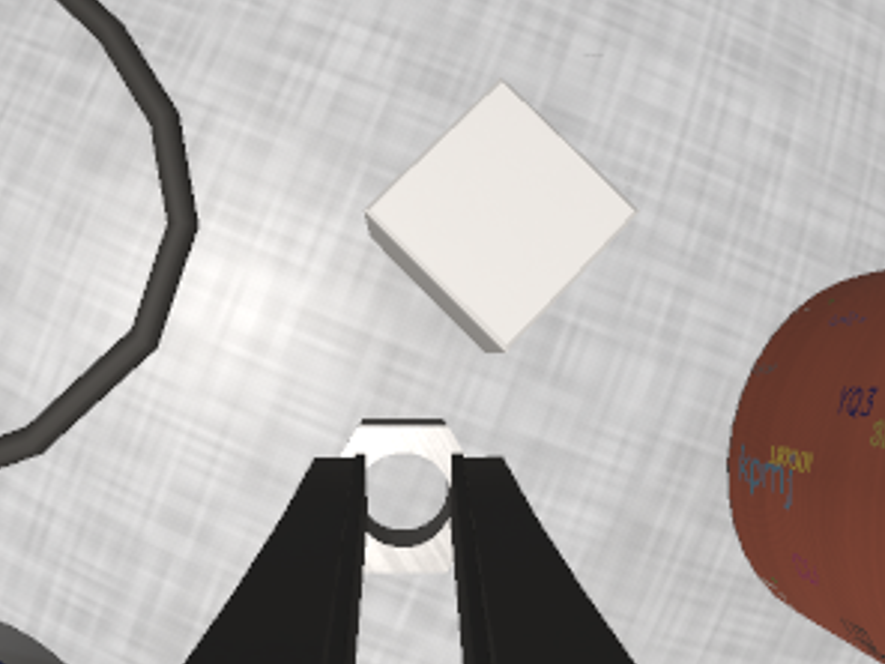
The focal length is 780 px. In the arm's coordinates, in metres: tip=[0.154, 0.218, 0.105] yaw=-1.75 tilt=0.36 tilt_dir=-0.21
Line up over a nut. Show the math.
Nut: pixel (408, 542)
Spot straight below the gripper: (406, 454)
Offset right in the image ≈ 0.001 m
Offset up in the image ≈ -0.015 m
Image right, in the arm's axes = (cos(yaw), sin(yaw)) = (cos(-1.75), sin(-1.75)) = (-0.178, -0.984)
Image up, in the arm's axes = (-sin(yaw), cos(yaw)) = (0.984, -0.178)
Move = offset right × image right + offset up × image up = 0.001 × (-0.178, -0.984) + (-0.015) × (0.984, -0.178) = (-0.015, 0.002) m
New position = tip + move = (0.154, 0.218) + (-0.015, 0.002) = (0.139, 0.220) m
Distance to move = √((-0.015)² + 0.002²) = 0.015 m
Lined up to begin with (within 0.02 m)? 0.015 < 0.02, so yes
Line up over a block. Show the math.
Block: pixel (497, 216)
Spot straight below the gripper: (406, 454)
Offset right in the image ≈ 0.013 m
Offset up in the image ≈ 0.039 m
Image right, in the arm's axes = (cos(yaw), sin(yaw)) = (cos(-1.75), sin(-1.75)) = (-0.178, -0.984)
Image up, in the arm's axes = (-sin(yaw), cos(yaw)) = (0.984, -0.178)
Move = offset right × image right + offset up × image up = 0.013 × (-0.178, -0.984) + 0.039 × (0.984, -0.178) = (0.036, -0.020) m
New position = tip + move = (0.154, 0.218) + (0.036, -0.020) = (0.190, 0.198) m
Distance to move = √(0.036² + (-0.020)²) = 0.041 m
Lined up to begin with (within 0.02 m)? 0.041 ≥ 0.02, so no
